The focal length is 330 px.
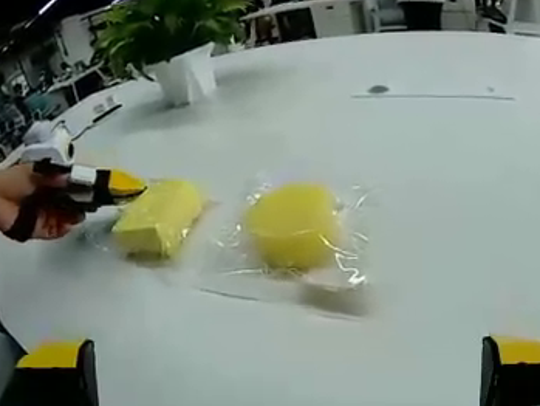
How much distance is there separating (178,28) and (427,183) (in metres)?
0.60

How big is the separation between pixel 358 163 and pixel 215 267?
205mm

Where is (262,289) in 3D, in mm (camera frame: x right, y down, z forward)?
(-7, 73, 271)

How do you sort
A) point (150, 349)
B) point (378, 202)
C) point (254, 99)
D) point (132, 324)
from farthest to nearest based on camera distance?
point (254, 99), point (378, 202), point (132, 324), point (150, 349)

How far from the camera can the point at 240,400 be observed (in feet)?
0.64

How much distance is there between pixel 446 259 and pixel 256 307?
0.16 metres

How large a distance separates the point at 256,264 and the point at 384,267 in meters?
0.12

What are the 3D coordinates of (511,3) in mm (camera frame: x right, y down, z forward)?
(1652, -1391, 1473)

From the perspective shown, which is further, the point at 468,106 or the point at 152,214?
the point at 468,106

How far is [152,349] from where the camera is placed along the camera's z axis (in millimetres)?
245

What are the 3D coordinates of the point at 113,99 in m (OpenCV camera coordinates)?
(-0.619, -0.400, 1.133)

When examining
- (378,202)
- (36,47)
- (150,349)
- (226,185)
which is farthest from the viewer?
(36,47)

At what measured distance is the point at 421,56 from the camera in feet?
2.19

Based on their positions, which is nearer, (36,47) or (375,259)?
(375,259)

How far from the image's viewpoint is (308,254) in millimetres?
267

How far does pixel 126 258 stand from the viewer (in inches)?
13.90

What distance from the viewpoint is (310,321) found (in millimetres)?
234

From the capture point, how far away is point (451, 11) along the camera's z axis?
2195 millimetres

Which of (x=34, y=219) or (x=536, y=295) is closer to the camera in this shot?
(x=536, y=295)

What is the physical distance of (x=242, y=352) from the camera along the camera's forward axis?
227 mm

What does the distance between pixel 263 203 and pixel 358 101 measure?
0.33 metres

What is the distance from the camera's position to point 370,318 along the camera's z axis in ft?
0.73

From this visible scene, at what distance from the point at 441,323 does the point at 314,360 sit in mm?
95
